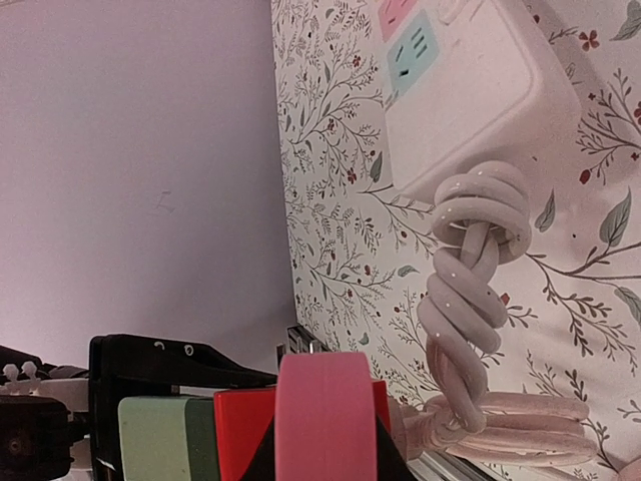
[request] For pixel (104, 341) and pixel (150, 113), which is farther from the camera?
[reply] Pixel (150, 113), it's more distant.
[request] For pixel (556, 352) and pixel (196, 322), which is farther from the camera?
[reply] Pixel (196, 322), it's more distant.
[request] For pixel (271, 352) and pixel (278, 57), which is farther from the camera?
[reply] Pixel (271, 352), it's more distant.
